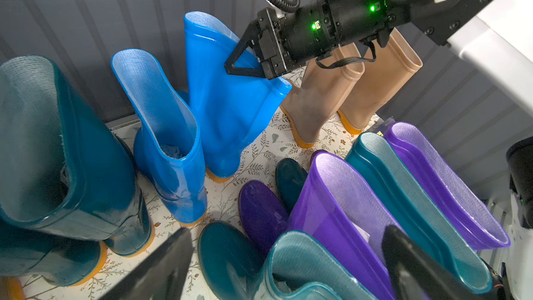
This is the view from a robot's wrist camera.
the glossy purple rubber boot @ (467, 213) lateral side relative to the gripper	Right.
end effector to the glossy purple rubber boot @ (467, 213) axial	8.7 centimetres.
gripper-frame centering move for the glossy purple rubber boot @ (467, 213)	19.5 centimetres right, 9.1 centimetres down.
